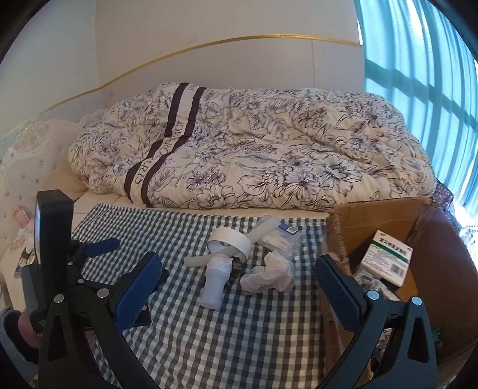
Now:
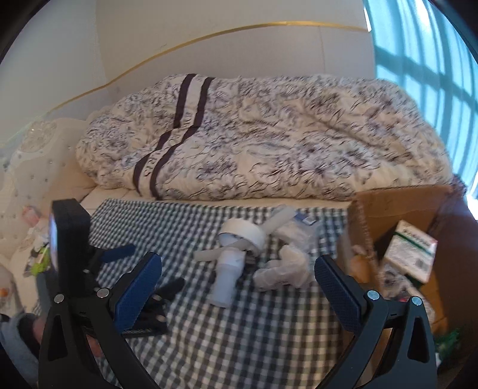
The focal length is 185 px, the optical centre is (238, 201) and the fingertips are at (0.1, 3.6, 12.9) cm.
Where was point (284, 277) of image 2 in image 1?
[269, 282]
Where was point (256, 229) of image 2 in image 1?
[243, 238]
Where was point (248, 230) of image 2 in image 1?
[236, 238]
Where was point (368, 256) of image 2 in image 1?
[341, 262]
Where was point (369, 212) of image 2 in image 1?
[346, 223]
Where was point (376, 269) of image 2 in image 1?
[351, 273]
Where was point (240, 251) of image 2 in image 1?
[228, 258]
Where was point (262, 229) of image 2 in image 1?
[248, 238]
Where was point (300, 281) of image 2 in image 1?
[283, 286]
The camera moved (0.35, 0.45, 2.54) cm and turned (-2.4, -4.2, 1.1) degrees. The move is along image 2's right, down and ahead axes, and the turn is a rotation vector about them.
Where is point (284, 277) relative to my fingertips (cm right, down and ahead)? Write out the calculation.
Same point in image 1: (269, 282)
Lens distortion: small
With the camera's turn undone = (269, 282) rotated by (2.4, 4.2, -1.1) degrees = (284, 273)
Shift in y = 273 - 277 = -4 px, too small to triangulate
Depth by eye: about 24.5 cm
Right of the camera: about 6.6 cm
Down from the camera: about 11.0 cm
Offset = (right, down, depth) - fingertips = (6.6, 11.0, 24.5) - (0.1, 3.6, 12.9) = (6.5, 7.4, 11.6) cm
Between the fingers? no
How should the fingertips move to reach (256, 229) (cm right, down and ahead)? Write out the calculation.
Same point in image 1: (243, 238)
Lens distortion: small
With the camera's turn undone = (243, 238) rotated by (2.4, 4.2, -1.1) degrees = (257, 230)
Shift in x = 257 - 256 = 1 px, too small to triangulate
Depth by eye: about 28.9 cm
Right of the camera = (x - centre x) * depth / focal length = (256 - 238) * 28.9 / 185 = 2.8 cm
Down from the camera = (y - centre y) * depth / focal length = (229 - 201) * 28.9 / 185 = 4.4 cm
Offset = (right, down, depth) - fingertips = (2.8, 4.4, 28.9) - (0.1, 3.6, 12.9) = (2.7, 0.8, 16.0) cm
Between the fingers? no
